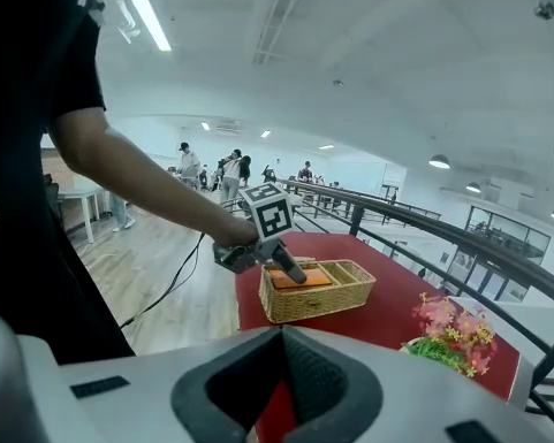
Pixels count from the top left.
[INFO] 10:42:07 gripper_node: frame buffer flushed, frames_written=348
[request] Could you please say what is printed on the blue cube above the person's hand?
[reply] The cube is white, with black marker patterns
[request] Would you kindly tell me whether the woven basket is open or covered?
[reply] The woven basket is open at the top.
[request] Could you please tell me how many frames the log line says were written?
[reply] 348 frames
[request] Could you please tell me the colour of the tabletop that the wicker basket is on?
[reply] Red
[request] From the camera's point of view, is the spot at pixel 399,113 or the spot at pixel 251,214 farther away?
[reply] The spot at pixel 399,113.
